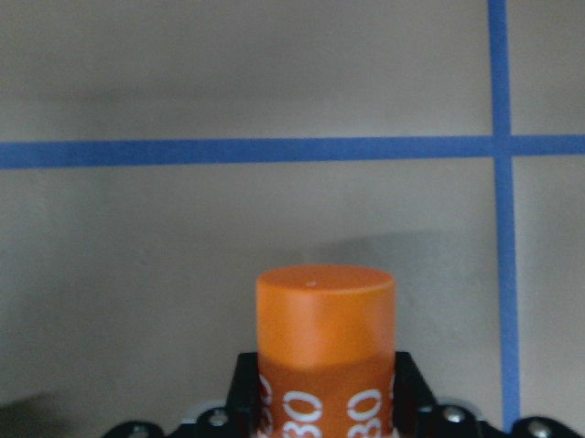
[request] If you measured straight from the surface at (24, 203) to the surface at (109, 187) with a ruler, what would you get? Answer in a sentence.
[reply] Going straight from the surface at (24, 203) to the surface at (109, 187) covers 3.1 centimetres.
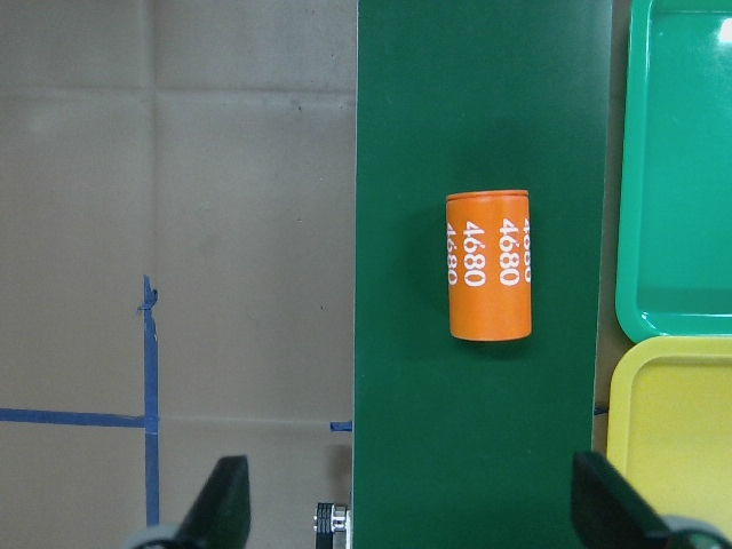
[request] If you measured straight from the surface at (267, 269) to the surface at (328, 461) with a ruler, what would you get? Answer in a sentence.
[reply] Going straight from the surface at (267, 269) to the surface at (328, 461) covers 15.5 centimetres.
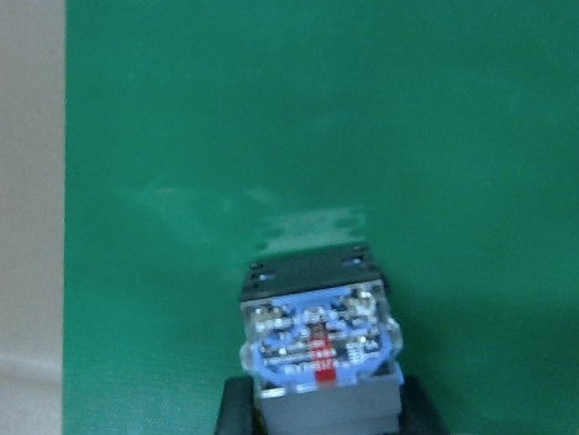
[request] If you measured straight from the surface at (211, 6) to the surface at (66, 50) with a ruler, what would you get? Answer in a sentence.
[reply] Going straight from the surface at (211, 6) to the surface at (66, 50) covers 4.0 centimetres.
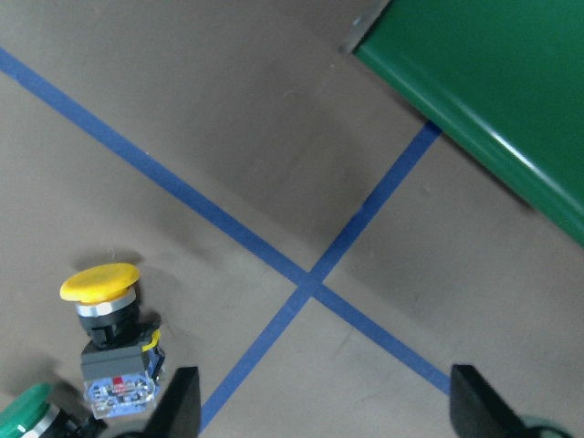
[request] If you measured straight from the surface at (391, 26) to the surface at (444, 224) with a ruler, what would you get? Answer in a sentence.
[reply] Going straight from the surface at (391, 26) to the surface at (444, 224) covers 12.8 centimetres.
